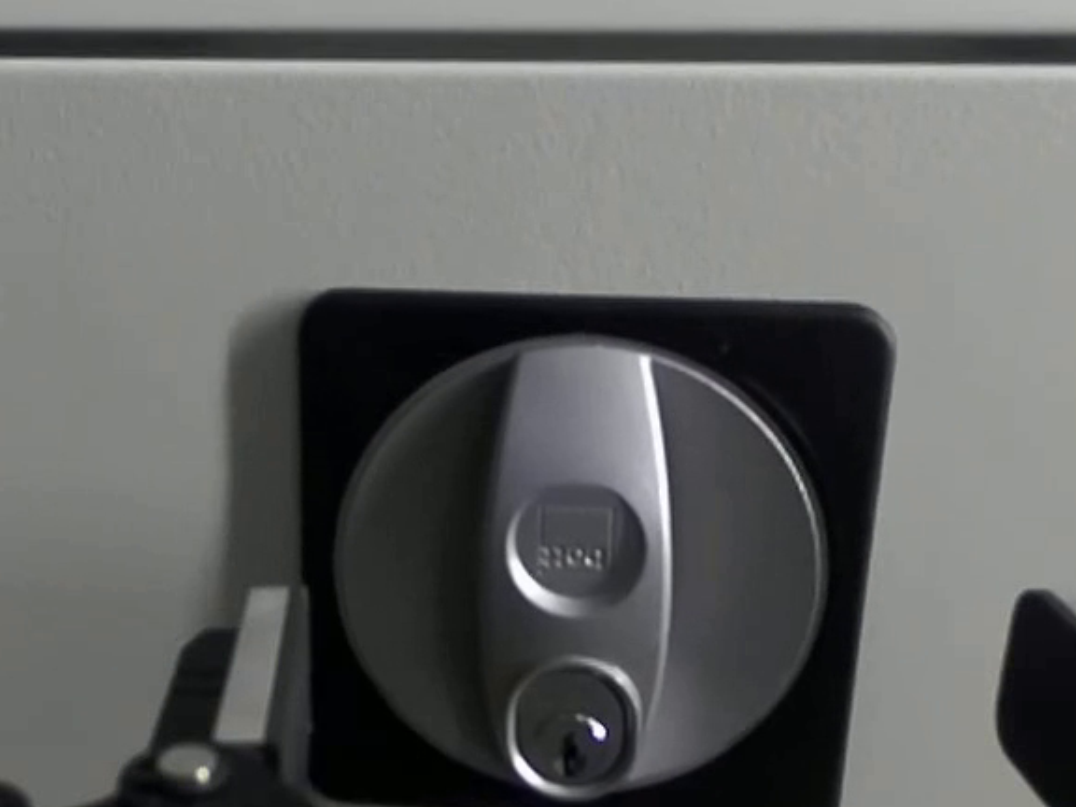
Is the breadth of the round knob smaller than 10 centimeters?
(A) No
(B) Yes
B
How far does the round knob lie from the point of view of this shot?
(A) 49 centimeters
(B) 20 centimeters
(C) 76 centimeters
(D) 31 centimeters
B
